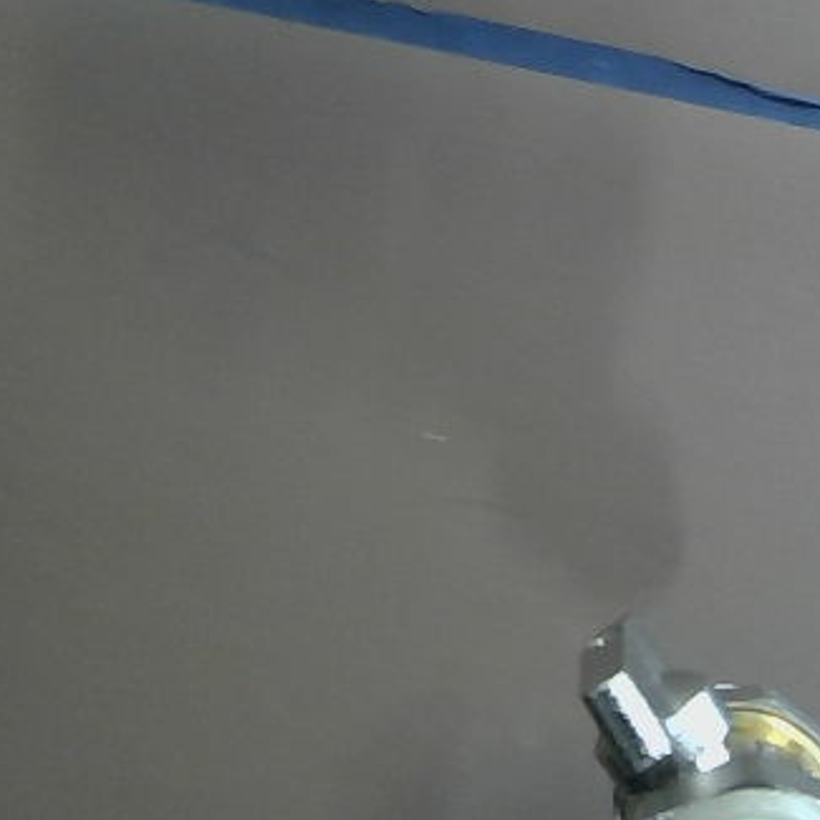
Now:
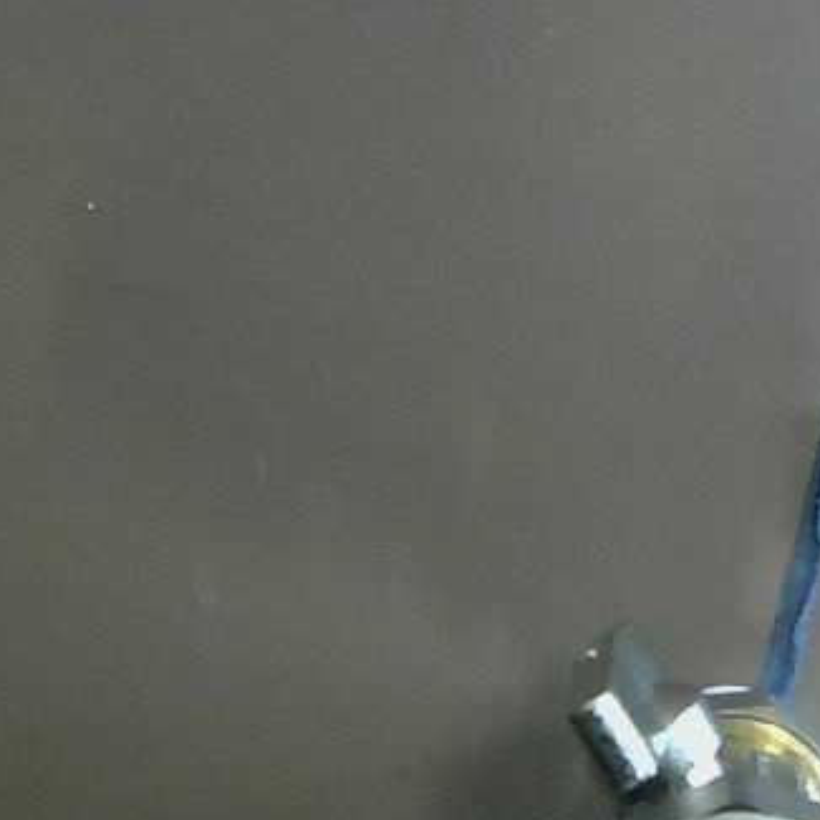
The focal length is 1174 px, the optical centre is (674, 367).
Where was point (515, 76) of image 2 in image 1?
[767, 325]
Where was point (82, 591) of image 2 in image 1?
[440, 736]
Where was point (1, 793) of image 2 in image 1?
out of view
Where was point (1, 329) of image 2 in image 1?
[368, 534]
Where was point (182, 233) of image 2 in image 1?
[509, 454]
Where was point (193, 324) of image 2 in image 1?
[520, 525]
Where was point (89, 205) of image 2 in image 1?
[435, 435]
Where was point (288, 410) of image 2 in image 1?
[597, 590]
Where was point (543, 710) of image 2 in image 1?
out of view
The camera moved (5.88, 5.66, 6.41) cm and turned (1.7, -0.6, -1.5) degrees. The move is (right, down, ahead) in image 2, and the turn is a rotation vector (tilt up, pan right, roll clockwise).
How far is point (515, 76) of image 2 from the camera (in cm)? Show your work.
Match in image 1: (767, 325)
Lens distortion: small
Corrected for the turn = (767, 325) rotated by (-1.7, 0.6, 1.5) degrees = (780, 362)
Parallax in y = 362 - 76 = 286 px
Pixels from centre = 362 - 367 = -5 px
Depth = (focal length × move down - pixels from centre × move ahead) / parallax = (1174 × 5.66 - (-5) × 6.41) / 286 = (6644.84 - (-32.05)) / 286 = 6676.89 / 286 = 23.3 cm
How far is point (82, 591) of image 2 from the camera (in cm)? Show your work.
Match in image 1: (440, 736)
Lens distortion: small
Corrected for the turn = (440, 736) rotated by (-1.7, 0.6, 1.5) degrees = (440, 768)
Parallax in x = 440 - 82 = 358 px
Pixels from centre = 440 - 674 = -234 px
Depth = (focal length × move right - pixels from centre × move ahead) / parallax = (1174 × 5.88 - (-234) × 6.41) / 358 = (6903.12 - (-1499.94)) / 358 = 8403.06 / 358 = 23.5 cm
